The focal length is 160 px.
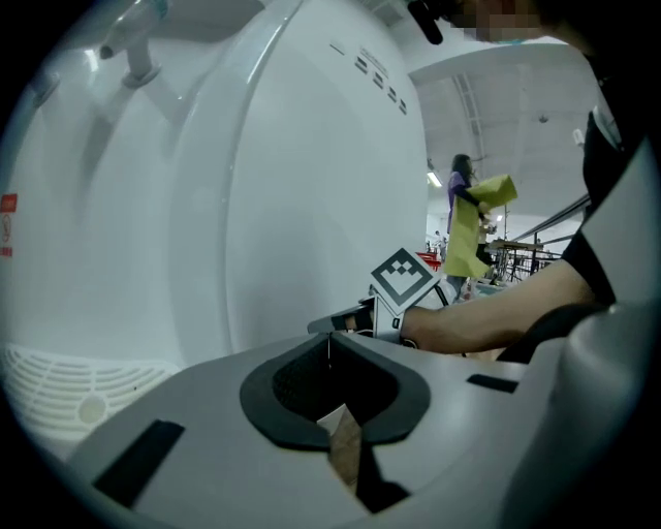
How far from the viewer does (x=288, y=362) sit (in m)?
0.070

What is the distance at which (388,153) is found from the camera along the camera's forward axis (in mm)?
581

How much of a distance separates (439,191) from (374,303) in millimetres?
5711

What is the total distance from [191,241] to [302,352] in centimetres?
30.5

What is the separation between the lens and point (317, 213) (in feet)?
1.330

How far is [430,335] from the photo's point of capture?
160mm

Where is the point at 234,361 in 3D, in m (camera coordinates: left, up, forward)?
(0.049, -0.052, 0.066)

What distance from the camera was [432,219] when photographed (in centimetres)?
492.2

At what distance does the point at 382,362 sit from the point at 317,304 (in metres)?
0.394

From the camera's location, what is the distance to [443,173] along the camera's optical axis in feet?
11.842

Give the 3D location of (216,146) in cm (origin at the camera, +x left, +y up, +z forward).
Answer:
(22.6, 23.3, 23.0)

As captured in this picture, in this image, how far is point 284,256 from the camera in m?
0.366

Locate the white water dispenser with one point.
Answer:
(206, 185)

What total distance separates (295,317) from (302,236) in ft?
0.724

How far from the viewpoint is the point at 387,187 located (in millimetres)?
598

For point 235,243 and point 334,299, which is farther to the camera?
point 334,299

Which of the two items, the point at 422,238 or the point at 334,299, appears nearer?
the point at 334,299
